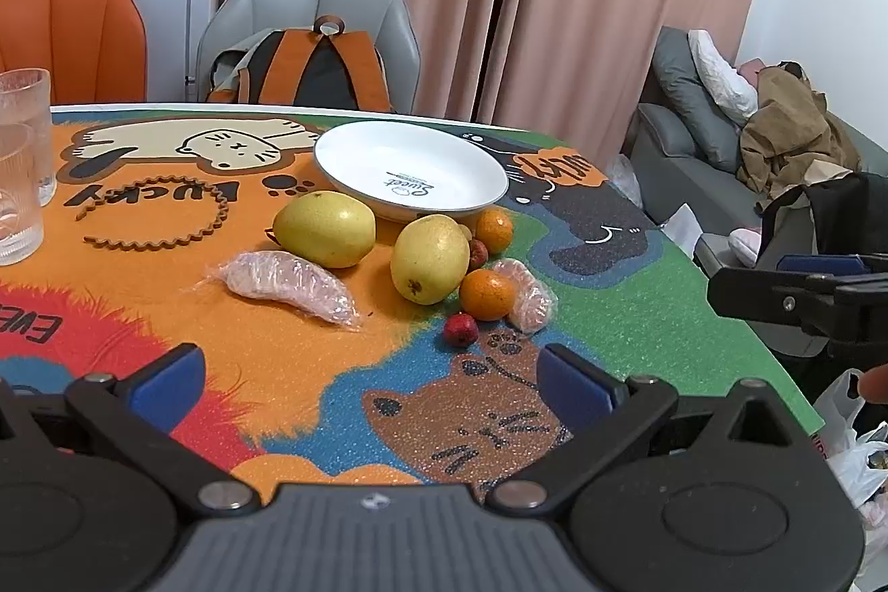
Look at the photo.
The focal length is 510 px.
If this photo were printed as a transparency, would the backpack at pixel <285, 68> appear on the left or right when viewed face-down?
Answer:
Right
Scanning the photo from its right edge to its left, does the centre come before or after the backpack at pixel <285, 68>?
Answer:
Before
